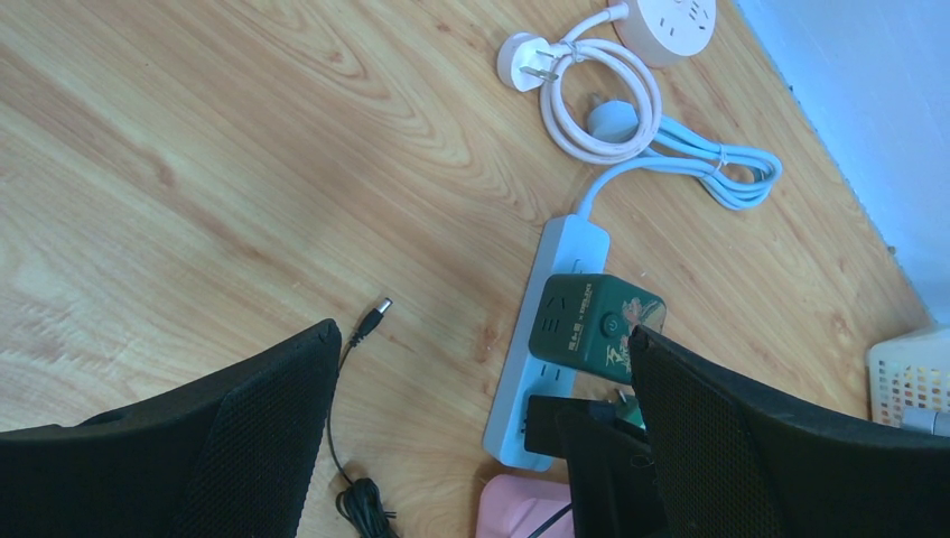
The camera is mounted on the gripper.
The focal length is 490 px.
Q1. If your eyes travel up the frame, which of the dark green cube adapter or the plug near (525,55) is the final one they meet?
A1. the plug

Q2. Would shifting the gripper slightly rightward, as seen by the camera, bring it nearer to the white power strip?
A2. yes

